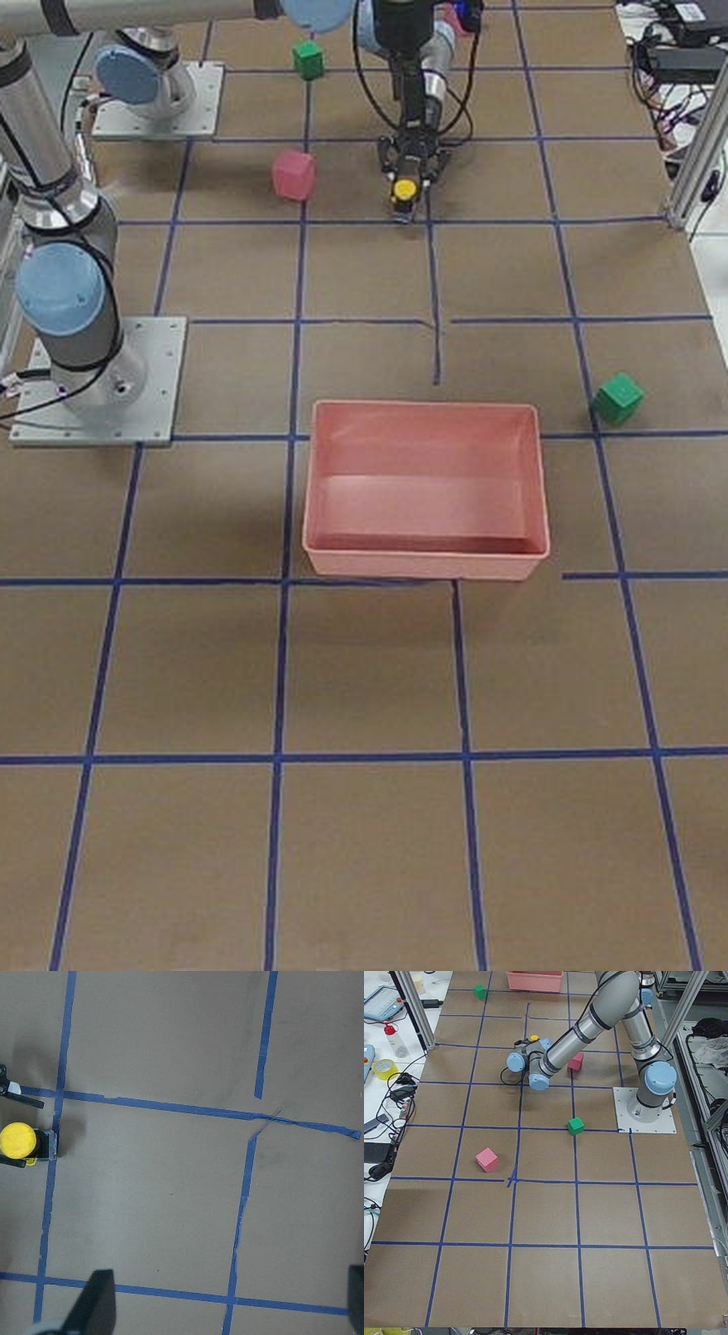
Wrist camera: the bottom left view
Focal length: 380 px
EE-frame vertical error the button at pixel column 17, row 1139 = 0.03 m up
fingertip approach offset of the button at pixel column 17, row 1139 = 0.24 m
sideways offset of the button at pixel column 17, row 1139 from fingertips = 0.20 m left
